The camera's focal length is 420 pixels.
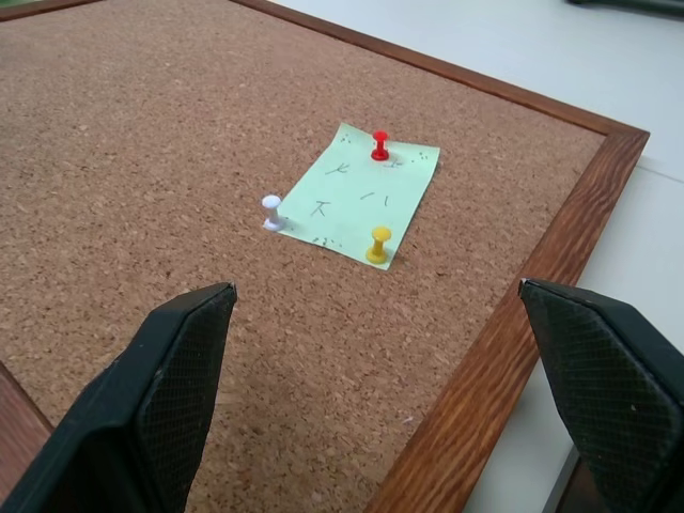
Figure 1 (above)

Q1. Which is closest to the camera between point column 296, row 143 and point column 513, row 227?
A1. point column 513, row 227

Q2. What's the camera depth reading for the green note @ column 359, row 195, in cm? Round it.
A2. 17 cm

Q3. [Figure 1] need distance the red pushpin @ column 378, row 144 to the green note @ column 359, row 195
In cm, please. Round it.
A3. 3 cm

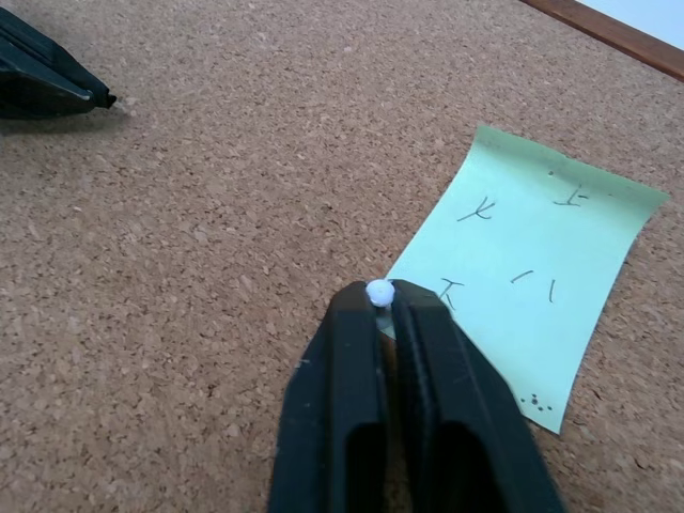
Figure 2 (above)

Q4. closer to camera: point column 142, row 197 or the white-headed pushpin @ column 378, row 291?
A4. the white-headed pushpin @ column 378, row 291

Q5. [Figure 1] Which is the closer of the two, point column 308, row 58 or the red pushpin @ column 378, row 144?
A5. the red pushpin @ column 378, row 144

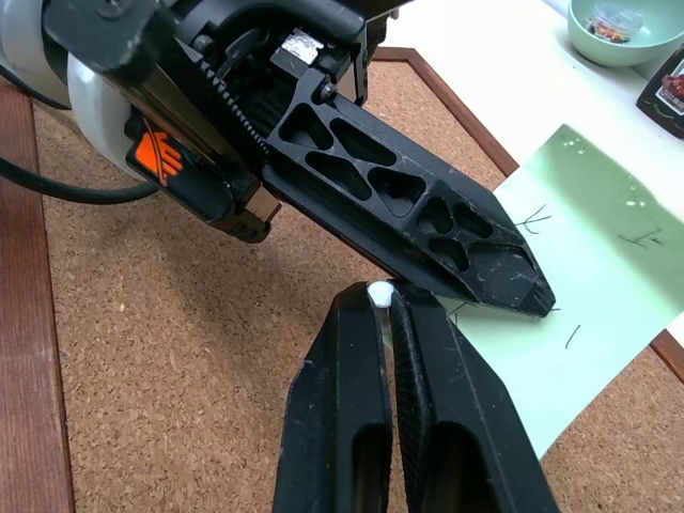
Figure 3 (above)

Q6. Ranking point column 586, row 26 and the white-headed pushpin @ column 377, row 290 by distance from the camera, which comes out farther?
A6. point column 586, row 26

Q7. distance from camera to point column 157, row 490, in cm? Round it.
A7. 12 cm

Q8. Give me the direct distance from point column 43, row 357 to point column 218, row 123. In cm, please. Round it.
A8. 11 cm

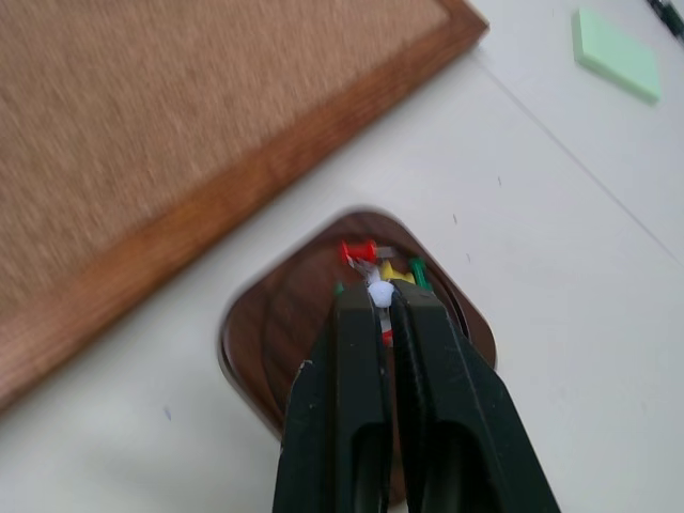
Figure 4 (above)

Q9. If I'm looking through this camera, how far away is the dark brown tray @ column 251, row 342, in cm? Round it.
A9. 14 cm

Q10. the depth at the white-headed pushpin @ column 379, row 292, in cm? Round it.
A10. 9 cm

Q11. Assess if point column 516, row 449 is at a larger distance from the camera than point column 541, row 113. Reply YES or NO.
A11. NO

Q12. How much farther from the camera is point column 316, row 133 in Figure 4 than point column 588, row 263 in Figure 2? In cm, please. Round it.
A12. 6 cm

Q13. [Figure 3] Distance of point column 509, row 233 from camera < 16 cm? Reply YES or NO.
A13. YES

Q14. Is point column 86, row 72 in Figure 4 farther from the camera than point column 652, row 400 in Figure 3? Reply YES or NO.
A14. NO

